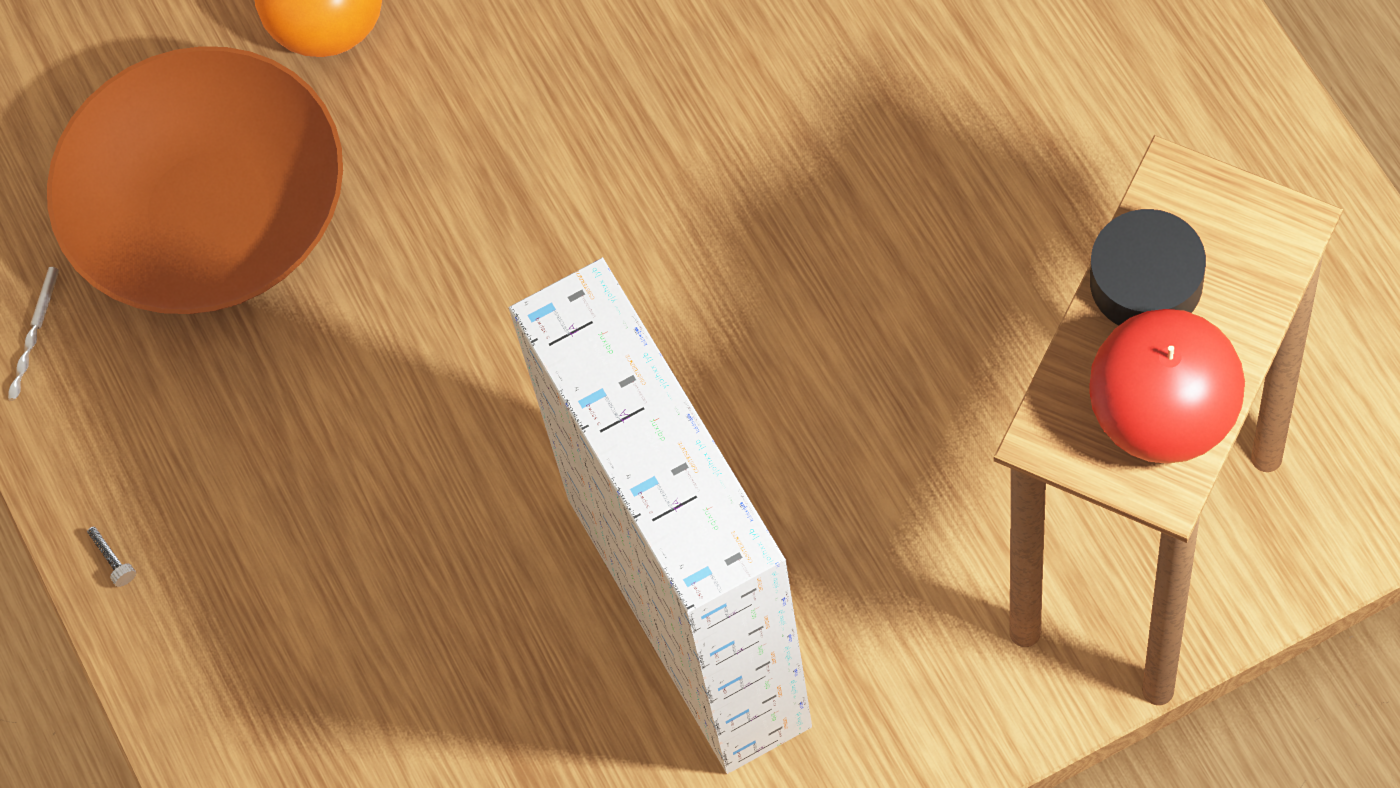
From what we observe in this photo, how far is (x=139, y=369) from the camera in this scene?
204.6 cm

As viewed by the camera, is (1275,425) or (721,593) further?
(1275,425)

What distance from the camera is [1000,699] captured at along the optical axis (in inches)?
75.62

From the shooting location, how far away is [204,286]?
80.89 inches

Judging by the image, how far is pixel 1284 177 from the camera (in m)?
2.036

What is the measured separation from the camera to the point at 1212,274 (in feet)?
5.553

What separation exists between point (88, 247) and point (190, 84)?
12.2cm

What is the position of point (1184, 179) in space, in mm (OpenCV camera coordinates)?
(242, -107, 1714)

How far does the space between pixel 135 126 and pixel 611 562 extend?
1.394 ft

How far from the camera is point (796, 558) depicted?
1964 mm

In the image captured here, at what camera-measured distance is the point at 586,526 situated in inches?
77.31

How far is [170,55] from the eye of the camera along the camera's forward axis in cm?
208.0

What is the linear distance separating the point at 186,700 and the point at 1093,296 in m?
0.600

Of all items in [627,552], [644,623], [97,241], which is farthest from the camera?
[97,241]

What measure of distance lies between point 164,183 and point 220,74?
0.075 m

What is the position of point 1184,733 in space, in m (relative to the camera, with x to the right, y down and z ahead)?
(0.396, 0.278, 2.802)

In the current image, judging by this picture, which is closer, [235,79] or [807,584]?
[807,584]
